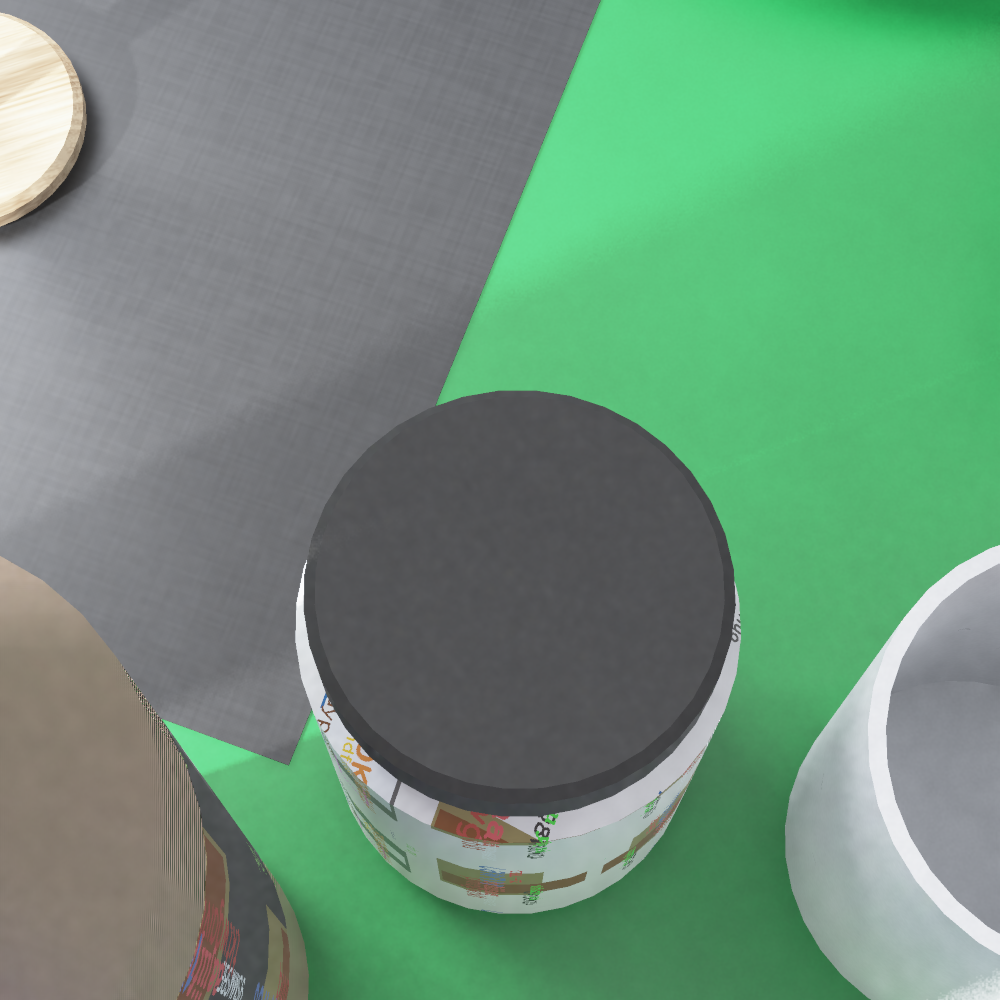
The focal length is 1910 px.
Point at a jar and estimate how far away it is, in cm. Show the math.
Position in the image: (517, 645)
Endpoints: (318, 725), (732, 568)
Size in pixels = sqrt((732 - 318)^2 + (725 - 568)^2) = 443 px
Physical size ≈ 7.4 cm
Distance = focal length * physical size / size in pixels = 1910 * 7.4 / 443 = 31.9 cm
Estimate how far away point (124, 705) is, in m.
0.223
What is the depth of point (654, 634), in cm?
30.5
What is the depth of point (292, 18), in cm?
47.5
